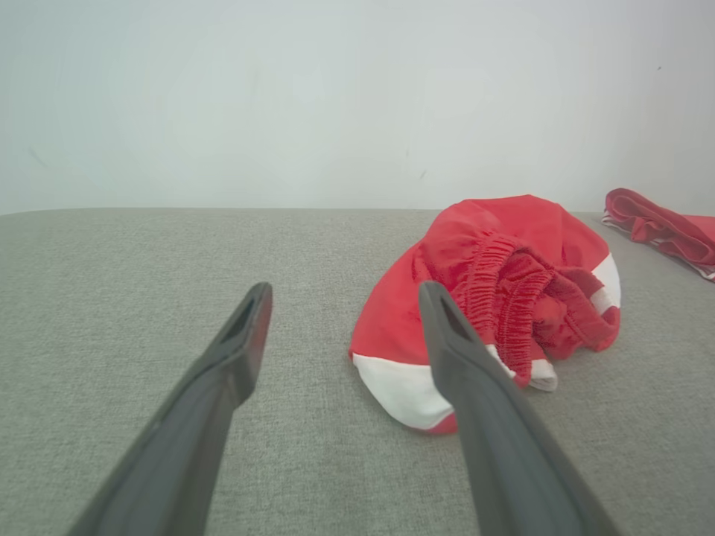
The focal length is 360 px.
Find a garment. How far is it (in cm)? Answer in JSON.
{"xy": [557, 237], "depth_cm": 29.3}
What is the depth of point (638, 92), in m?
0.592
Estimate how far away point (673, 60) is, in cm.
57.2
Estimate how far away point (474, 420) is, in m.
0.069
